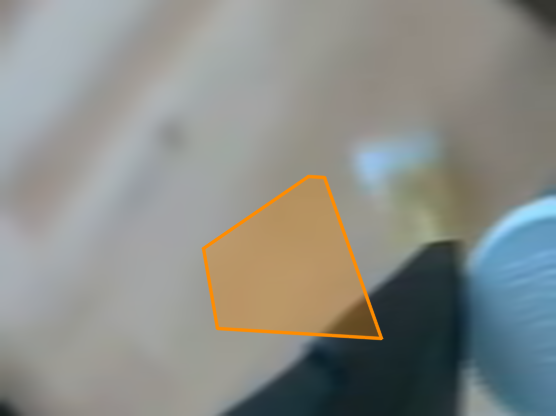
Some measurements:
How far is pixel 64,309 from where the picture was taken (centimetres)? 34.2 centimeters
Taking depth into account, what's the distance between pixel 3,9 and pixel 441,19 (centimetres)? 16.8 centimeters
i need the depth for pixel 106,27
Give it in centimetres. 32.7 centimeters
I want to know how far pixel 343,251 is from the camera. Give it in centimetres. 29.3 centimeters
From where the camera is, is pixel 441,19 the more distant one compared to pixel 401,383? yes
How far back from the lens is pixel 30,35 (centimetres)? 34.1 centimeters
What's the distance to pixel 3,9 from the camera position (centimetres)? 34.5 centimeters
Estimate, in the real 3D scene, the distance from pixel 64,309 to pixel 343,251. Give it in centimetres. 11.0 centimeters
